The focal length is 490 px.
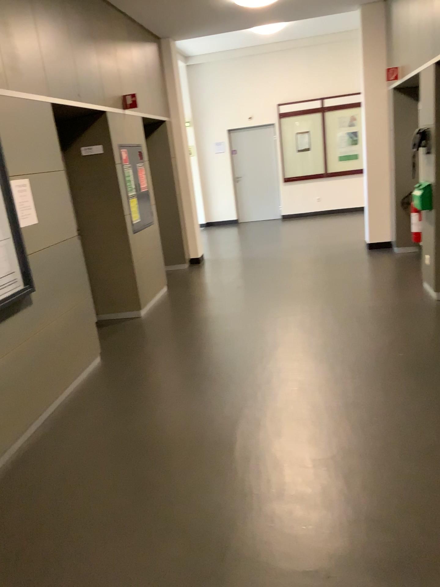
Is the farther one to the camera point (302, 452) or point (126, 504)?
point (302, 452)

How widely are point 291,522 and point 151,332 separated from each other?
9.02 ft

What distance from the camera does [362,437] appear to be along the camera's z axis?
267 centimetres

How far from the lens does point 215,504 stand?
2285 millimetres

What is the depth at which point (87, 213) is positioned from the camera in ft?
16.0

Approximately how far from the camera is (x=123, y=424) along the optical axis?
3.09 metres

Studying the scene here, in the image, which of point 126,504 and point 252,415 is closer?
point 126,504

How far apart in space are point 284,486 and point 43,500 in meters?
1.21

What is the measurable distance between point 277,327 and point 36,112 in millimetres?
2598

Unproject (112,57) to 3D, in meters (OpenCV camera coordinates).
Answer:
(-1.07, -2.31, 4.90)

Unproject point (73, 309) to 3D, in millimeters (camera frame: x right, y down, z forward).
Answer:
(-1142, 176, 3816)

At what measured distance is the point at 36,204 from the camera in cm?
337

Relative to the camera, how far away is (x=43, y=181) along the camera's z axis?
3473mm

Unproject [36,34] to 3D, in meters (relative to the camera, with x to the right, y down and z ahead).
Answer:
(-1.32, -1.83, 3.53)

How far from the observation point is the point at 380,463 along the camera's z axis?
244 cm

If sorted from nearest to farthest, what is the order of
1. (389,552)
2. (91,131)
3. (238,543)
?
(389,552) → (238,543) → (91,131)

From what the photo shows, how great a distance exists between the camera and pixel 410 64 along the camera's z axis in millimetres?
4496

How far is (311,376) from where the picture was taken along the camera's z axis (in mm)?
3434

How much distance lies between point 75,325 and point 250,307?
1856mm

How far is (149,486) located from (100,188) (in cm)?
324

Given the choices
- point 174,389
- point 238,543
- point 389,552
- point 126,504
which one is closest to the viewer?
point 389,552

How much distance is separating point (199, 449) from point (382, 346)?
178 cm

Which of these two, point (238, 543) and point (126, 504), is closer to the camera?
point (238, 543)
